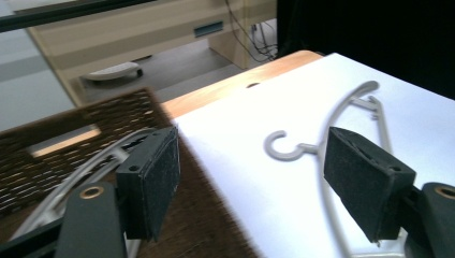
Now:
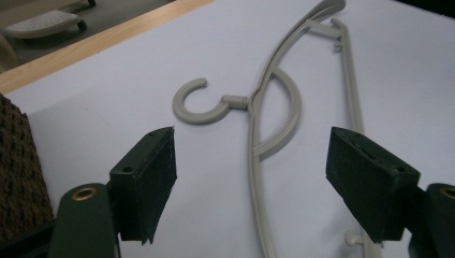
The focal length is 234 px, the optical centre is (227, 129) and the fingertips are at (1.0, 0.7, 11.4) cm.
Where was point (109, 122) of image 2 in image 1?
[222, 153]
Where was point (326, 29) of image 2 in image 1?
[365, 103]
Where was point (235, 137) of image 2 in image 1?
[310, 170]
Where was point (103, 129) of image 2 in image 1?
[218, 158]
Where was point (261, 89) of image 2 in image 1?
[325, 140]
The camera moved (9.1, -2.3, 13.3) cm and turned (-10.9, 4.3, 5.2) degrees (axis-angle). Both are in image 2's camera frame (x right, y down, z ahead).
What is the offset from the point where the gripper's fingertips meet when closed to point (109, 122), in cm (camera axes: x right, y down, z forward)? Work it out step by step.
In image 1: (222, 153)
Lens distortion: small
Corrected for the turn = (222, 153) rotated by (10.9, -4.3, -5.2) degrees = (205, 110)
Disparity in x = 205 - 109 = 96 px
Pixels from centre = 205 - 227 = -22 px
Depth = (focal length * move right - pixels from centre * move ahead) / disparity = (234 * 9.1 - (-22) * 13.3) / 96 = (2129.4 - (-292.6)) / 96 = 2422 / 96 = 25.2 cm
Right of the camera = (x - centre x) * depth / focal length = (109 - 227) * 25.2 / 234 = -12.7 cm
Down from the camera = (y - centre y) * depth / focal length = (122 - 129) * 25.2 / 234 = -0.8 cm
From the fingertips = (right, down, depth) - fingertips = (-12.7, -0.8, 25.2) - (1.0, 0.7, 11.4) = (-13.7, -1.5, 13.8) cm
If I closed now, would that point be between the fingertips? no
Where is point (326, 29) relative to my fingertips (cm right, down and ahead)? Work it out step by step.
In image 1: (365, 103)
Lens distortion: small
Corrected for the turn = (365, 103) rotated by (10.9, -4.3, -5.2) degrees = (343, 47)
Disparity in y = 47 - 29 = 18 px
Pixels from centre = 47 - 129 = -82 px
Depth = (focal length * move down - pixels from centre * move ahead) / disparity = (234 * (-2.3) - (-82) * 13.3) / 18 = (-538.2 - (-1090.6)) / 18 = 552.4 / 18 = 30.7 cm
Right of the camera = (x - centre x) * depth / focal length = (326 - 227) * 30.7 / 234 = 13.0 cm
Down from the camera = (y - centre y) * depth / focal length = (29 - 129) * 30.7 / 234 = -13.1 cm
From the fingertips = (right, down, depth) - fingertips = (13.0, -13.1, 30.7) - (1.0, 0.7, 11.4) = (12.0, -13.8, 19.3) cm
If I closed now, would that point be between the fingertips? no
